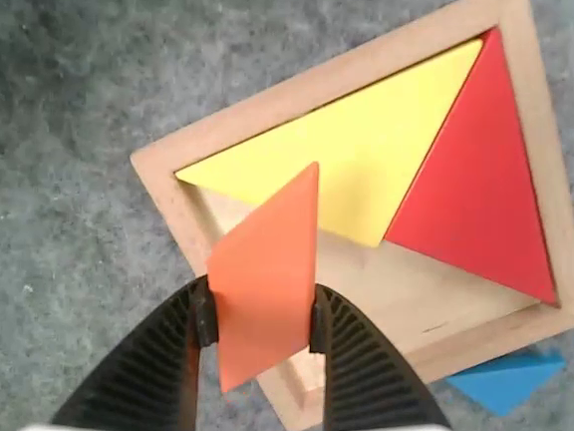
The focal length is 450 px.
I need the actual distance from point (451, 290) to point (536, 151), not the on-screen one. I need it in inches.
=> 2.2
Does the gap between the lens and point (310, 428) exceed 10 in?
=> No.
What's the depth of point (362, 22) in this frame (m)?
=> 0.140
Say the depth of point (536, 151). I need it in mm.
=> 144
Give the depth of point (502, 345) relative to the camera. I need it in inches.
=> 6.7
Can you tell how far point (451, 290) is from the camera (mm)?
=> 166
